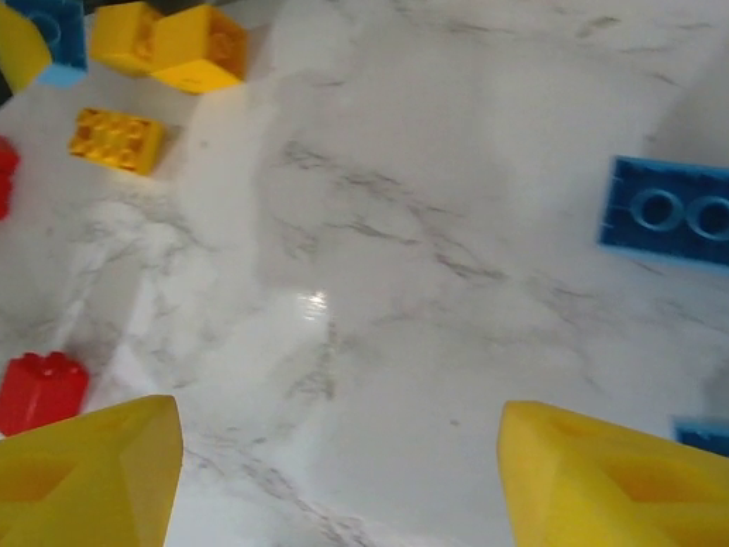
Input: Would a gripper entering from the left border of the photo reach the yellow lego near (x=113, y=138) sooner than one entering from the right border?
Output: yes
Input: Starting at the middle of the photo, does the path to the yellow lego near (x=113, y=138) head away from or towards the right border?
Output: away from
